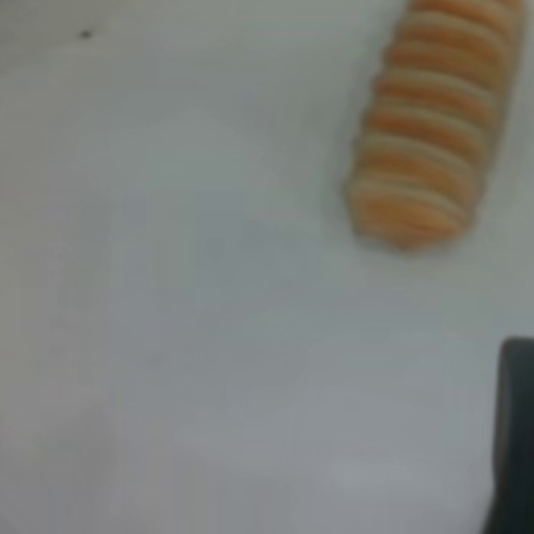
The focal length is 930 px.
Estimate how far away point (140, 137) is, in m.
0.47
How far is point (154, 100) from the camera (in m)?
0.48
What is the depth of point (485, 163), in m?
0.43
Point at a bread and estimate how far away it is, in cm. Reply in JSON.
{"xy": [430, 130], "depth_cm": 41.9}
